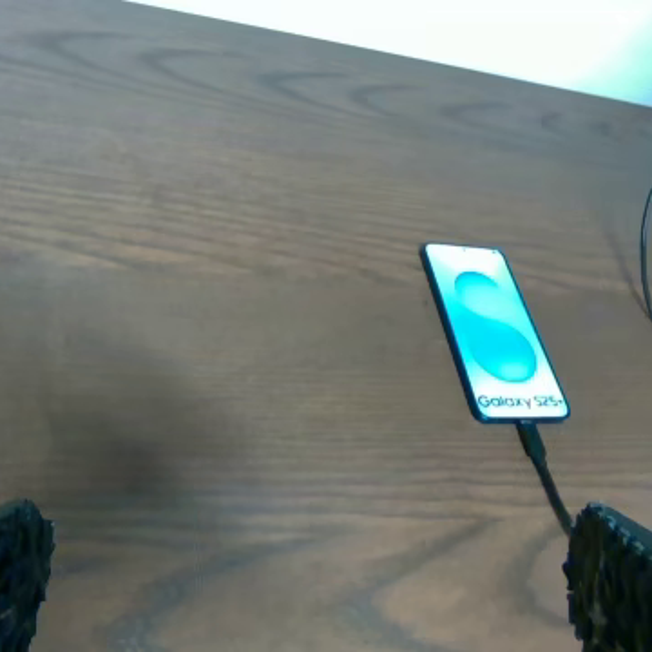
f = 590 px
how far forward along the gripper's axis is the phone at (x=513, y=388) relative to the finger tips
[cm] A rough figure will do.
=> Roughly 27 cm ahead of the tips.
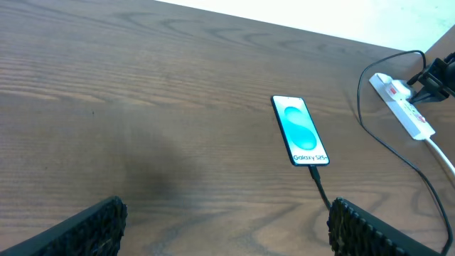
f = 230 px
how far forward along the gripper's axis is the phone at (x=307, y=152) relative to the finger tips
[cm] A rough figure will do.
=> Roughly 27 cm ahead of the tips.
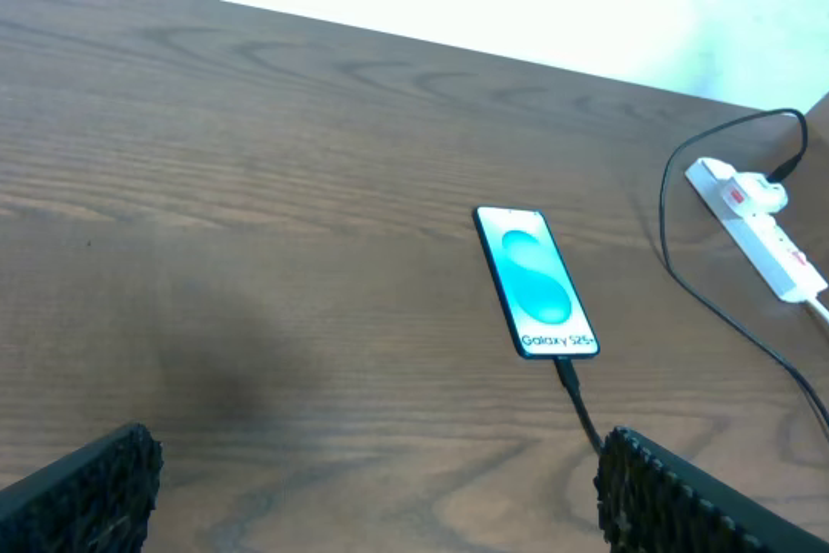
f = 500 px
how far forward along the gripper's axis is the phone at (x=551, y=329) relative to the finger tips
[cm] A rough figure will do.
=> Roughly 27 cm ahead of the tips.
